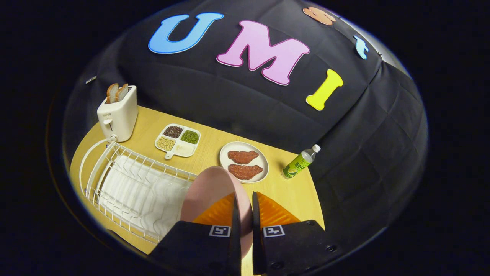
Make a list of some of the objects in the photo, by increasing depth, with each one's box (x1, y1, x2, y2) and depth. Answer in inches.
white divided tray: [155, 124, 201, 159], 14.8 in
brown meat piece: [229, 164, 263, 180], 15.9 in
green bottle: [281, 144, 320, 179], 16.7 in
brown meat piece: [228, 151, 259, 164], 17.8 in
yellow letter I: [306, 69, 343, 110], 19.1 in
white plate: [219, 141, 269, 183], 19.5 in

